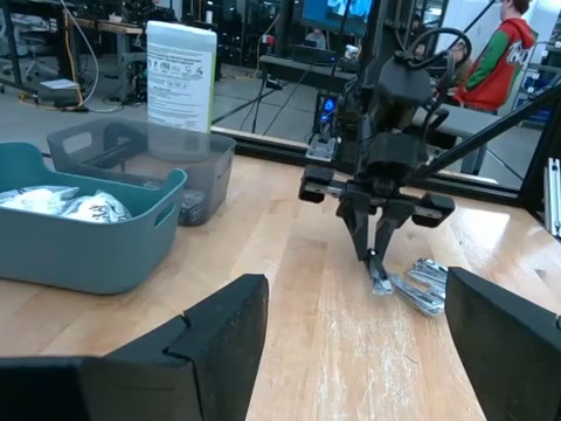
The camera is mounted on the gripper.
Report the distance the teal bin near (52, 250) lies ahead of the fingertips along the gripper's heading.
6.7 in

How far sideways must you move the gripper to be aligned with the teal bin?
left by 8.7 in

